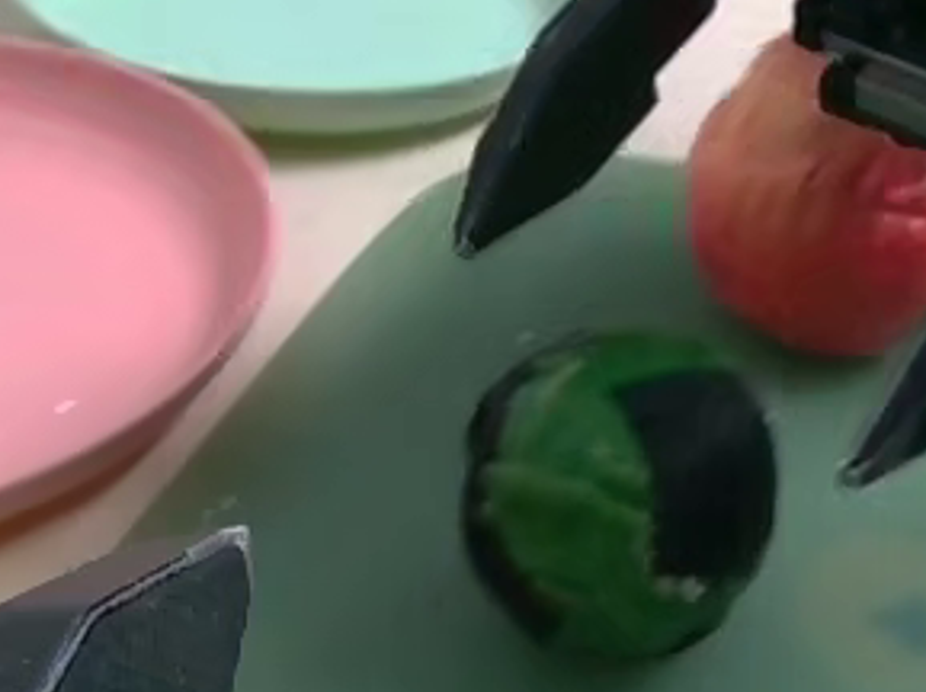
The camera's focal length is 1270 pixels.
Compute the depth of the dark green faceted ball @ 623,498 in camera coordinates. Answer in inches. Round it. It's about 8 in away.
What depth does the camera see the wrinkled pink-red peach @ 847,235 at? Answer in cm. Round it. It's roughly 28 cm from the lens.
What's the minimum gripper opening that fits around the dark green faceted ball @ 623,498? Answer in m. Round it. 0.06 m, roughly.
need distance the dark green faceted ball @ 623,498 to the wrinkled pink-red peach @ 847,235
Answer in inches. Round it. My estimate is 4 in.
